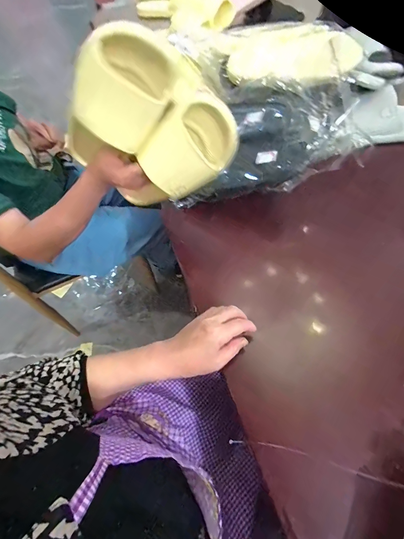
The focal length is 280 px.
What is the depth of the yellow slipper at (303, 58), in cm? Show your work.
Edges: (225, 70), (362, 48)
Actual size across the view ≈ 27.0 cm
Size in the image = √((362 − 225)² + (70 − 48)²) = 139 px
Distance = focal length × actual size / size in the image = 280 × 27.0 / 139 = 54.4 cm
